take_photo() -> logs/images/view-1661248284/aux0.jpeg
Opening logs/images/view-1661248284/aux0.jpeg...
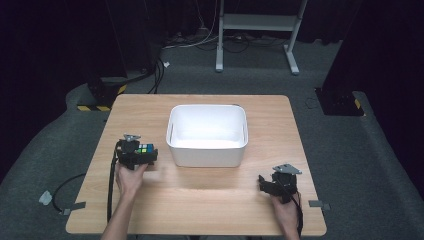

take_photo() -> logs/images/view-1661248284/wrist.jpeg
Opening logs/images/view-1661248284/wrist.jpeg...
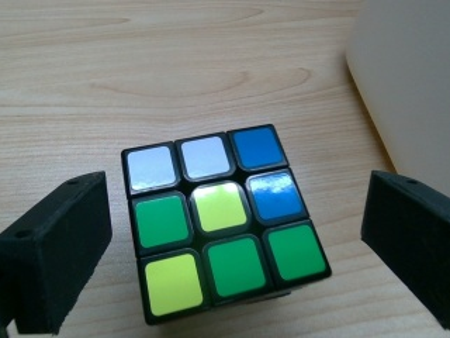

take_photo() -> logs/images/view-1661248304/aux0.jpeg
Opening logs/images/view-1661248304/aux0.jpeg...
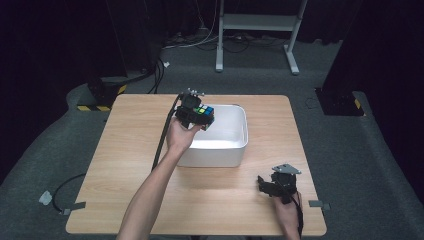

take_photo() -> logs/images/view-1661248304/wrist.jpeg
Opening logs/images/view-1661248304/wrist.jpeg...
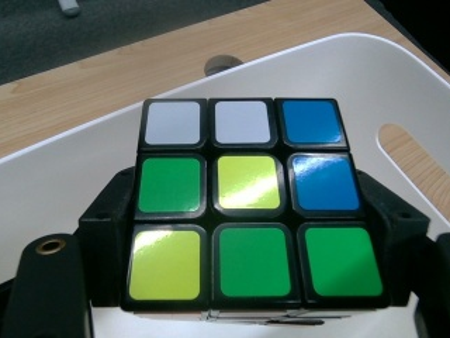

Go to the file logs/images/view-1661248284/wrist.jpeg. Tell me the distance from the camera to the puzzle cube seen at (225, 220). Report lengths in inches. About 3.7 inches.
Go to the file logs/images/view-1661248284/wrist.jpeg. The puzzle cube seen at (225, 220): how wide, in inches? About 2.1 inches.
